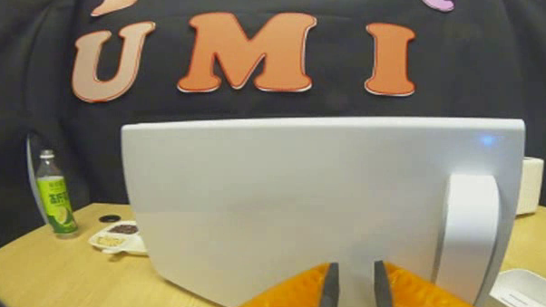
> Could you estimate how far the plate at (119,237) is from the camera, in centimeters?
49.0 centimeters
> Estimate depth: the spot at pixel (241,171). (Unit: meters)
0.196 meters
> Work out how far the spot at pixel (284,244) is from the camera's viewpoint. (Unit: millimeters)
189 millimeters
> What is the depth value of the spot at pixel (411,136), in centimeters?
13.0 centimeters
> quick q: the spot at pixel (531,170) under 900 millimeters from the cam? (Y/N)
Y
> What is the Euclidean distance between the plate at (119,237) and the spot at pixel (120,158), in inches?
18.3 inches
